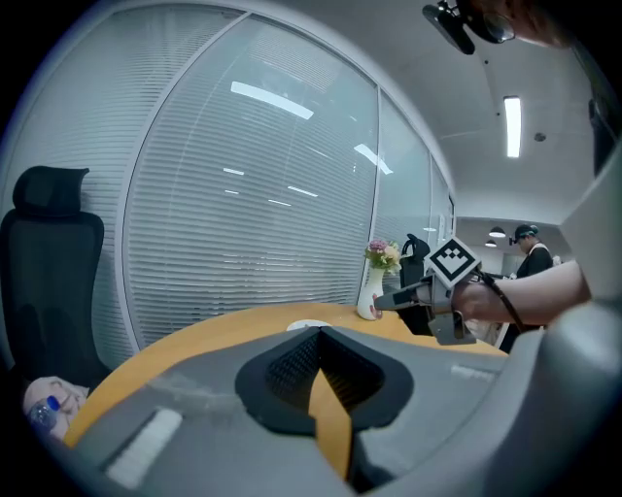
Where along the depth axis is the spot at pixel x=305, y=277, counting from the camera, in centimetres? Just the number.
62.5
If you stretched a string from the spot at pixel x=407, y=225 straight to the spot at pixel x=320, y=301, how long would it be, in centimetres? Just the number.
91.8
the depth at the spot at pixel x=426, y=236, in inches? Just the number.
51.9
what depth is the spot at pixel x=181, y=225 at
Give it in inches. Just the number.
14.5
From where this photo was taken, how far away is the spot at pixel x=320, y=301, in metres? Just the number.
0.680
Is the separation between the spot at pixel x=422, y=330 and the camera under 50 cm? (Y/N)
Y
